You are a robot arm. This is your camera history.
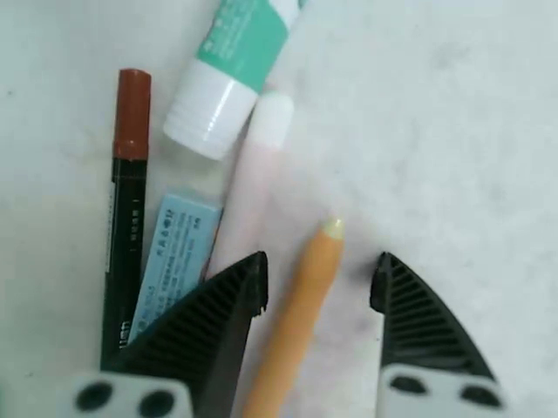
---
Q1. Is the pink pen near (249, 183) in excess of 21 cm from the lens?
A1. No.

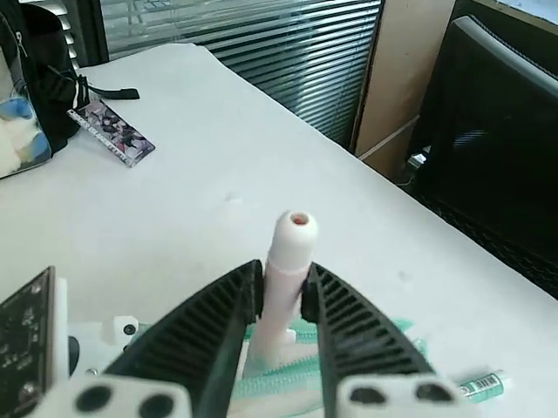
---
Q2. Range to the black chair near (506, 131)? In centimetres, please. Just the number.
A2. 50.6

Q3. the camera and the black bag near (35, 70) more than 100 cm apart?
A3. No.

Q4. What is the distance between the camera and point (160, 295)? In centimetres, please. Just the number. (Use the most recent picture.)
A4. 38.5

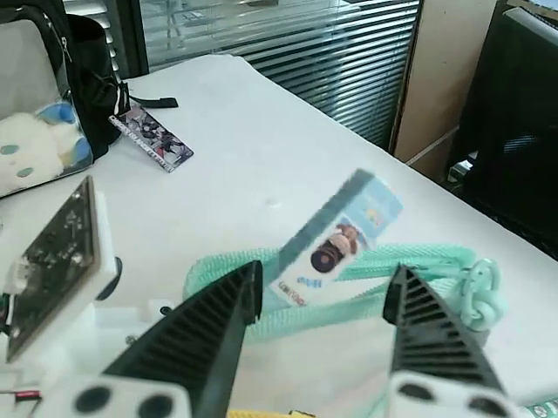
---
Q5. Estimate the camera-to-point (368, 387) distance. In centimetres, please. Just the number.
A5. 32.4

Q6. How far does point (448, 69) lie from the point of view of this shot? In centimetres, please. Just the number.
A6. 117.7

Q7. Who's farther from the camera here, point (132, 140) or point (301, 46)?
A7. point (301, 46)

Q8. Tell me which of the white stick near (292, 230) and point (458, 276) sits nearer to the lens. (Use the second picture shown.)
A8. white stick near (292, 230)

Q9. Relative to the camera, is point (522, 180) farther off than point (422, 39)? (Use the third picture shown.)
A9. No.

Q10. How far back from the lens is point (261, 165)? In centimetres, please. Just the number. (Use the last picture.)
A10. 51.8

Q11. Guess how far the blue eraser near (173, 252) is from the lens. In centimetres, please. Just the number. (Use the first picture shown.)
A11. 13.3

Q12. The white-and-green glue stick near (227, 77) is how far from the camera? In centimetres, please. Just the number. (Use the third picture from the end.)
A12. 11.8

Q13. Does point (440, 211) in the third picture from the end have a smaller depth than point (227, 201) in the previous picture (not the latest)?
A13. Yes.

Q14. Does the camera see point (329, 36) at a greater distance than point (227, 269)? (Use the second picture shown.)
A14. Yes.

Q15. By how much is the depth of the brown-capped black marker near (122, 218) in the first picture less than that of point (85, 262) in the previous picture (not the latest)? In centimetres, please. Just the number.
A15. 26.1

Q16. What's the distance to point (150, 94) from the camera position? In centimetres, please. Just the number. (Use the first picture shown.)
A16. 13.4

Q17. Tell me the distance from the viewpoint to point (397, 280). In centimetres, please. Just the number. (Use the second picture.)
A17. 43.8

